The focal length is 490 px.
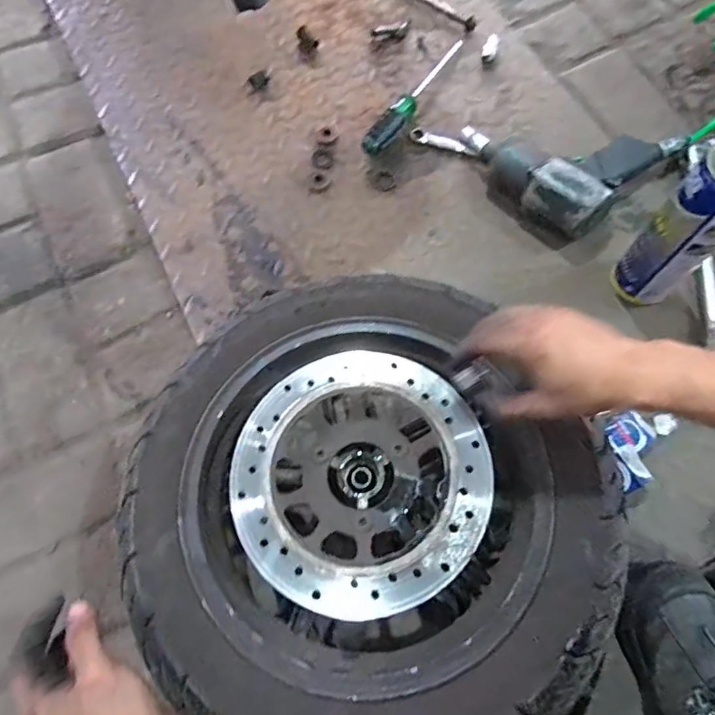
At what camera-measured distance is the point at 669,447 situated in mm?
512

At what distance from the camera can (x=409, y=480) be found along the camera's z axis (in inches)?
16.46

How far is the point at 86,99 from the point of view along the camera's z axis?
74.2 centimetres

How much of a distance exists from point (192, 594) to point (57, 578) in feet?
0.736

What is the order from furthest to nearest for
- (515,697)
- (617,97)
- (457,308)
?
(617,97), (457,308), (515,697)

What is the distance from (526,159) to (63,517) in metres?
0.679

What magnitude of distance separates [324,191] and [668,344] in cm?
46.9

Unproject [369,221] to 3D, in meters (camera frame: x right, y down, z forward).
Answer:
(0.016, -0.179, 0.644)

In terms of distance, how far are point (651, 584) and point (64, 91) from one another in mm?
982

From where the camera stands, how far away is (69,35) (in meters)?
0.769

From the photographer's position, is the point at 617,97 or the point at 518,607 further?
the point at 617,97

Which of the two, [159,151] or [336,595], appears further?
[159,151]

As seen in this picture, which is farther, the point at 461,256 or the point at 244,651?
the point at 461,256

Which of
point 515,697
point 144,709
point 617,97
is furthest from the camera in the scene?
point 617,97

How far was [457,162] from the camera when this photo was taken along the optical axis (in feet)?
2.162

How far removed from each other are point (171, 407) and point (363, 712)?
0.298 m

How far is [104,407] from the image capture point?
591 mm

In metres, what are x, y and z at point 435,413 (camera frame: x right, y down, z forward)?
(0.068, 0.049, 0.425)

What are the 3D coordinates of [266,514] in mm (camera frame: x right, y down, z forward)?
(-74, 129, 402)

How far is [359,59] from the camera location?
0.730 meters

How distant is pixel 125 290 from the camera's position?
0.638m

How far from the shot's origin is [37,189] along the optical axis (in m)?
0.677

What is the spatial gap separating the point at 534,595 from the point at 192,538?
284 millimetres
